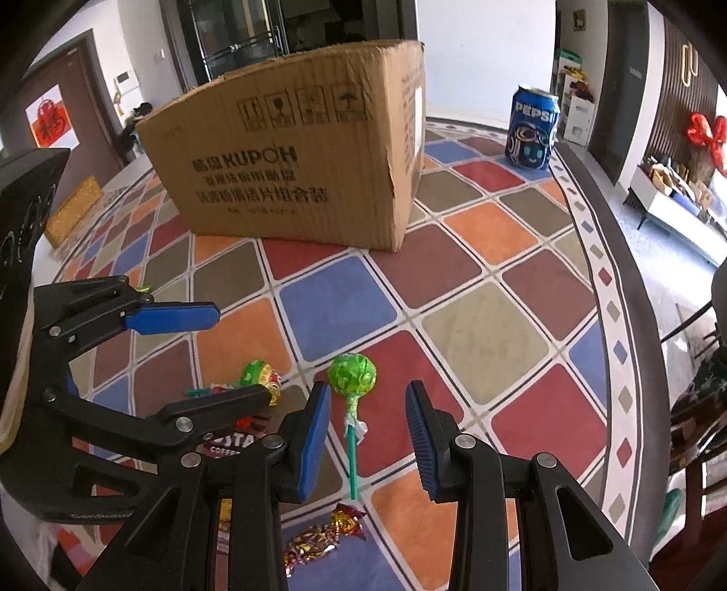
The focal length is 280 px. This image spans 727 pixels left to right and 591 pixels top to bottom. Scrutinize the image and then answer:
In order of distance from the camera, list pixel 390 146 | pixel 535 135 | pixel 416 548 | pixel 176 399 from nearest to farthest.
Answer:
pixel 416 548 → pixel 390 146 → pixel 176 399 → pixel 535 135

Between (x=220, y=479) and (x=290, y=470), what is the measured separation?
22mm

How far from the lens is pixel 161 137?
0.15m

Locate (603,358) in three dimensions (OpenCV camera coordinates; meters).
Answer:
(0.166, 0.031, 0.144)

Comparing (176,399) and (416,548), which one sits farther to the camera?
(176,399)

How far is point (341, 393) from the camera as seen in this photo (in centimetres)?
14.1

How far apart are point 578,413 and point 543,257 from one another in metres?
0.13

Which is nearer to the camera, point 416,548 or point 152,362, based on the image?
point 416,548

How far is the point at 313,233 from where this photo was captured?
8.52 inches

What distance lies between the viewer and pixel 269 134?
0.14 m

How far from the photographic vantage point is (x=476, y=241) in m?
0.21

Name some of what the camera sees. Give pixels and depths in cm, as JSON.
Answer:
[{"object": "gold-and-red wrapped candy", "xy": [322, 532], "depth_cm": 10.0}, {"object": "blue Pepsi can", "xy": [531, 129], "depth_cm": 23.6}]

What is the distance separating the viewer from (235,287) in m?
0.21

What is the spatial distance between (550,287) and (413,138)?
0.15 meters

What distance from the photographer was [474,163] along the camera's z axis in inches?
11.59

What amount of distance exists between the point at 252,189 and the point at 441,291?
16.0cm

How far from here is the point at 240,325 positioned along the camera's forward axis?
189mm

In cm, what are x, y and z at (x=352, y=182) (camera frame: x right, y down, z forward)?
(-0.9, -8.2, 16.2)
